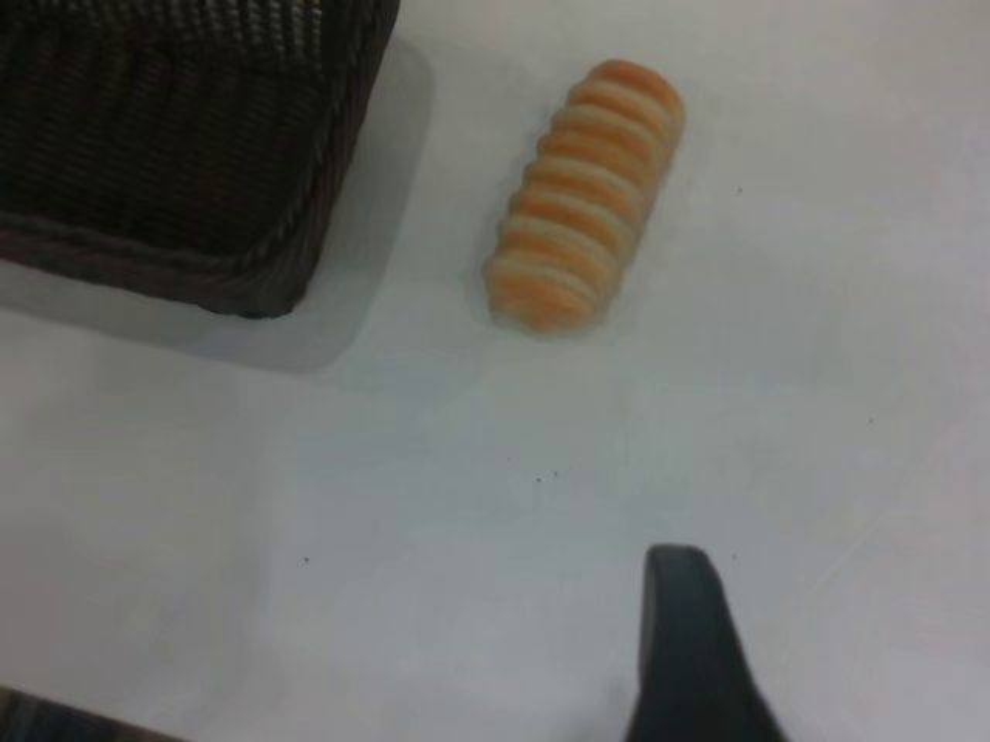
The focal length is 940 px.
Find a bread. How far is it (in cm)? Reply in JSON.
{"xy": [582, 204], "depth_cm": 43.3}
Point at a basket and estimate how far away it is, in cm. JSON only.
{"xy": [180, 132], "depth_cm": 48.9}
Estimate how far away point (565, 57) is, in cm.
51.2
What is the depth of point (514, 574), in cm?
42.3
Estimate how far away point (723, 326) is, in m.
0.46
